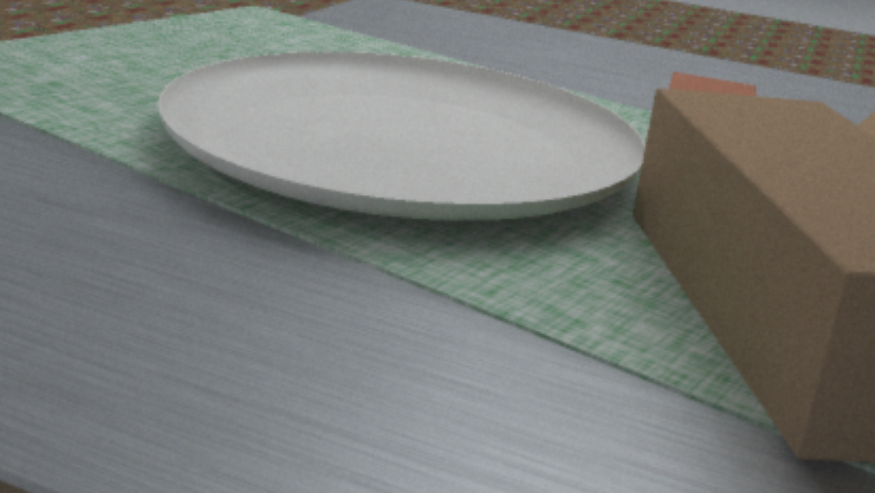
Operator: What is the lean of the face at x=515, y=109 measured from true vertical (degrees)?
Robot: 74°.
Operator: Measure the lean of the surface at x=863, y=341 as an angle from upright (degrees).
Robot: 0°.
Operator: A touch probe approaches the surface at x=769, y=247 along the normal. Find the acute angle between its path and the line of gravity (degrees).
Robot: 90°.
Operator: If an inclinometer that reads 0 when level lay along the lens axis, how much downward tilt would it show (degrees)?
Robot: 23°.
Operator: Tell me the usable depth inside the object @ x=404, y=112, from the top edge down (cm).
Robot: 2cm.
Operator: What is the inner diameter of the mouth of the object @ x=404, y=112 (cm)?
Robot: 25cm.
